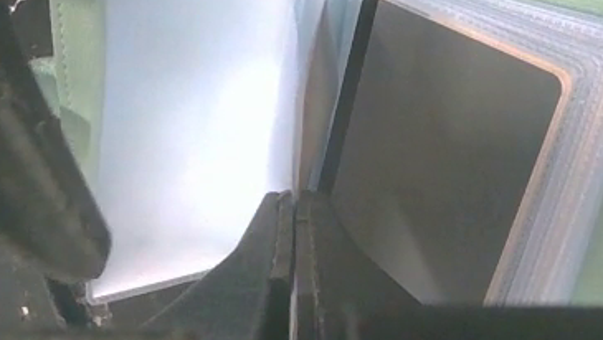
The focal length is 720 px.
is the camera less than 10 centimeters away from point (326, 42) no
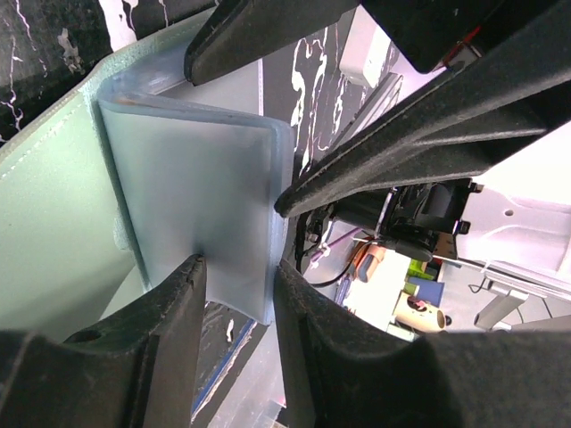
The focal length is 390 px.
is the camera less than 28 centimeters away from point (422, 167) yes
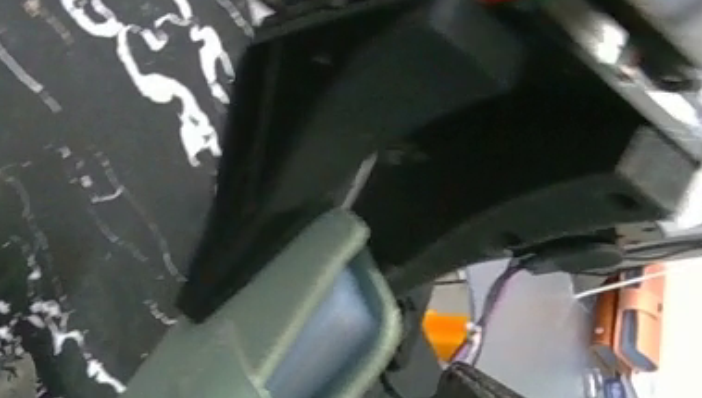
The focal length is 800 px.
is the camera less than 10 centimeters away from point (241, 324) no
